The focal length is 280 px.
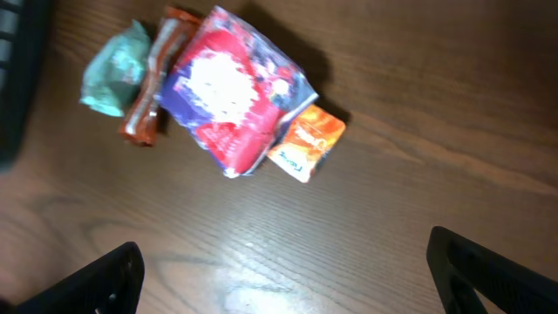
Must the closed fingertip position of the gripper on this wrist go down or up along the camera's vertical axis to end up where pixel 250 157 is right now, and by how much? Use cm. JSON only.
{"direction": "up", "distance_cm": 3.3}

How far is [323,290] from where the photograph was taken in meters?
0.310

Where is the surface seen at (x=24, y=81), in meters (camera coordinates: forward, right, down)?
(0.392, -0.352, -0.104)

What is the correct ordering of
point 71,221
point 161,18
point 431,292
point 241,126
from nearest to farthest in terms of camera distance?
1. point 241,126
2. point 431,292
3. point 161,18
4. point 71,221

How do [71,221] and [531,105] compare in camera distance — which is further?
[71,221]

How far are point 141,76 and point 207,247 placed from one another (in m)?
0.229

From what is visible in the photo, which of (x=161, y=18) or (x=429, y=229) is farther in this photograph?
(x=161, y=18)

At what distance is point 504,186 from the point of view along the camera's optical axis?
0.890 ft

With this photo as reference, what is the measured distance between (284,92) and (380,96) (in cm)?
11.2

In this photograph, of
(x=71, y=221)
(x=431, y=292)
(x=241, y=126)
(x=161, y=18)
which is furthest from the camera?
(x=71, y=221)

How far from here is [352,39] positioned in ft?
0.999

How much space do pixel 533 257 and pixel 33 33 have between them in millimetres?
643

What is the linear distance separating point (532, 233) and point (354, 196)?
0.166 metres

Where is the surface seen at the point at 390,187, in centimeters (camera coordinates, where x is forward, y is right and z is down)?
(29.5, 11.9, 3.4)

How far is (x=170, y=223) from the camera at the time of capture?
1.160 ft

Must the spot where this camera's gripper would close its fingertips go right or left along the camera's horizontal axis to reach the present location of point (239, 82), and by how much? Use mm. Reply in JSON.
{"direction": "left", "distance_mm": 34}

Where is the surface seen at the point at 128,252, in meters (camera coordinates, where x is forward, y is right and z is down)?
(0.088, -0.046, 0.030)

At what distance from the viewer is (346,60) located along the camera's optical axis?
0.306 m

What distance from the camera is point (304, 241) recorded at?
1.035 feet

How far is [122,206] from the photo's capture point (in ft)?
1.213

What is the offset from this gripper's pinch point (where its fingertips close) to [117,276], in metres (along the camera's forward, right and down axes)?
(-0.013, -0.046, 0.000)

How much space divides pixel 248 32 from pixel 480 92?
0.772 feet

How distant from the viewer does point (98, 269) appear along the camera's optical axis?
0.075 metres

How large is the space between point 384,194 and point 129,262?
0.262 m

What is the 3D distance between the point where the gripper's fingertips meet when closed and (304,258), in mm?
237

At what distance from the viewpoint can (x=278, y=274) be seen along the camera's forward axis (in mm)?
322

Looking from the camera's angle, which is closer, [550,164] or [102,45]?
[550,164]
